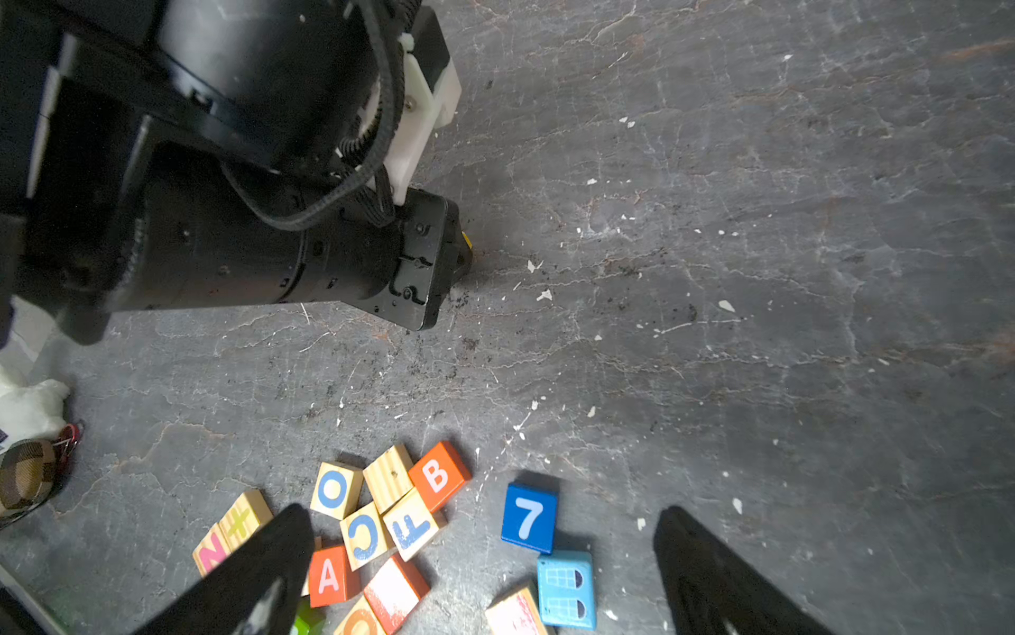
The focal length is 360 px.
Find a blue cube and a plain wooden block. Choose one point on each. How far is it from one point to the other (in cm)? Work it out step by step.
Blue cube: pixel (565, 570), depth ≈ 19.0 cm
Plain wooden block: pixel (386, 474), depth ≈ 24.1 cm
Gap in the image plane ≈ 11.4 cm
Depth gap = 24.1 - 19.0 = 5.1 cm
Straight-line distance = √(gap in the image plane² + depth gap²) = √(11.4² + 5.1²) = 12.5 cm
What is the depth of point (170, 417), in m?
0.338
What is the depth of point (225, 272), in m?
0.112
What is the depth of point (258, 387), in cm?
31.5
